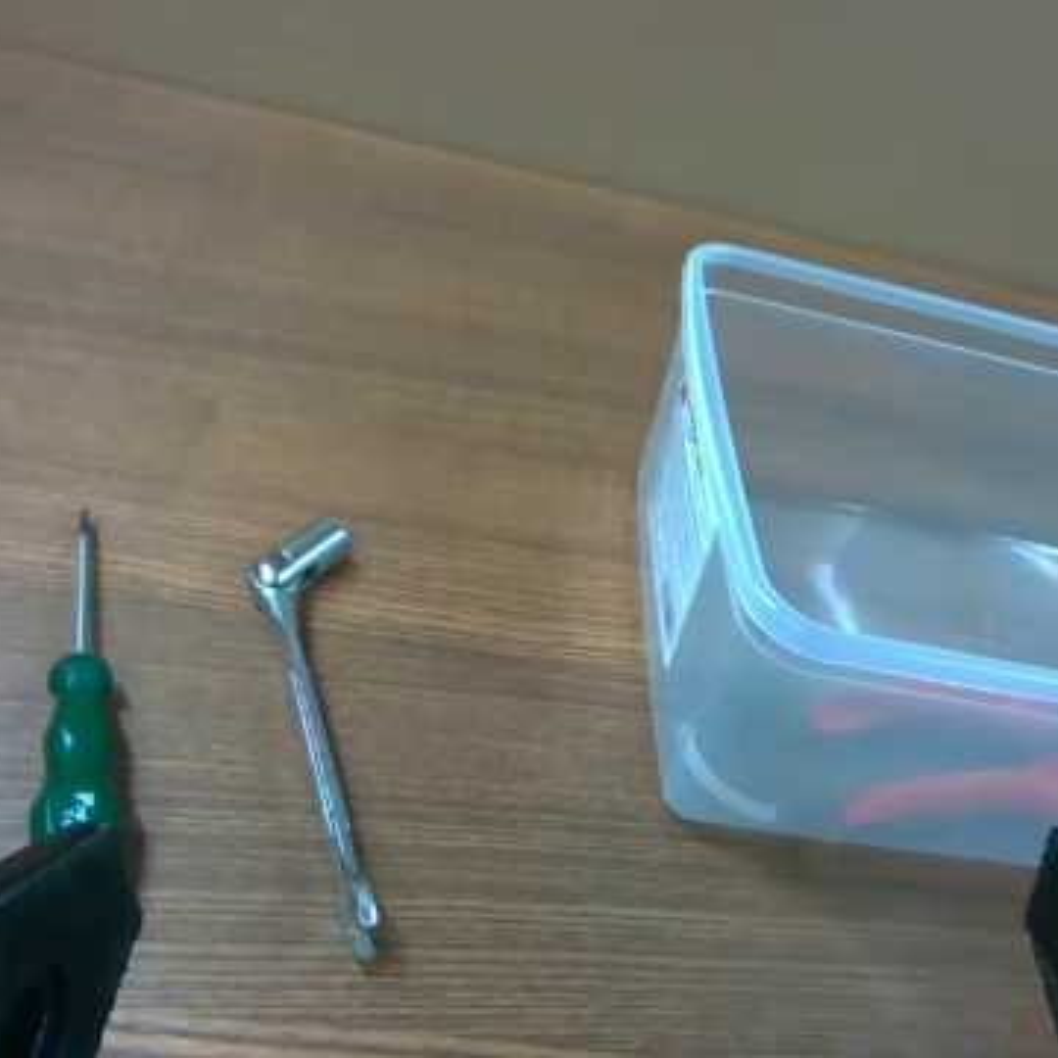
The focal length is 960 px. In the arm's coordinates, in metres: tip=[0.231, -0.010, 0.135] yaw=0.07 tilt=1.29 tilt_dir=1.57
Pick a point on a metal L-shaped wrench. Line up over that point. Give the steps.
Metal L-shaped wrench: pixel (318, 736)
Going straight down, the gripper lands: below the image
Gap right in the image ≈ -0.038 m
Gap up in the image ≈ 0.109 m
Image right, in the arm's axes = (cos(yaw), sin(yaw)) = (cos(0.07), sin(0.07)) = (0.998, 0.070)
Image up, in the arm's axes = (-sin(yaw), cos(yaw)) = (-0.070, 0.998)
Move = gap right × image right + gap up × image up = -0.038 × (0.998, 0.070) + 0.109 × (-0.070, 0.998) = (-0.046, 0.106) m
Goal = tip + move = (0.231, -0.010) + (-0.046, 0.106) = (0.185, 0.096) m
Length of the move = √((-0.046)² + 0.106²) = 0.116 m
Lined up already (within 0.02 m)? 0.116 ≥ 0.02, so no
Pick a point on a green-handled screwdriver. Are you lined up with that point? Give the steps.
Green-handled screwdriver: pixel (77, 750)
Going straight down, the gripper lands: below the image
Gap right in the image ≈ -0.093 m
Gap up in the image ≈ 0.087 m
Image right, in the arm's axes = (cos(yaw), sin(yaw)) = (cos(0.07), sin(0.07)) = (0.998, 0.070)
Image up, in the arm's axes = (-sin(yaw), cos(yaw)) = (-0.070, 0.998)
Move = gap right × image right + gap up × image up = -0.093 × (0.998, 0.070) + 0.087 × (-0.070, 0.998) = (-0.099, 0.080) m
Goal = tip + move = (0.231, -0.010) + (-0.099, 0.080) = (0.132, 0.070) m
Length of the move = √((-0.099)² + 0.080²) = 0.127 m
Lined up (within 0.02 m)? 0.127 ≥ 0.02, so no
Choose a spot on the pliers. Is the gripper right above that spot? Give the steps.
Pliers: pixel (971, 789)
Going straight down, the gripper lands: below the image
Gap right in the image ≈ 0.135 m
Gap up in the image ≈ 0.095 m
Image right, in the arm's axes = (cos(yaw), sin(yaw)) = (cos(0.07), sin(0.07)) = (0.998, 0.070)
Image up, in the arm's axes = (-sin(yaw), cos(yaw)) = (-0.070, 0.998)
Move = gap right × image right + gap up × image up = 0.135 × (0.998, 0.070) + 0.095 × (-0.070, 0.998) = (0.128, 0.104) m
Goal = tip + move = (0.231, -0.010) + (0.128, 0.104) = (0.359, 0.094) m
Length of the move = √(0.128² + 0.104²) = 0.165 m
Lined up (within 0.02 m)? 0.165 ≥ 0.02, so no
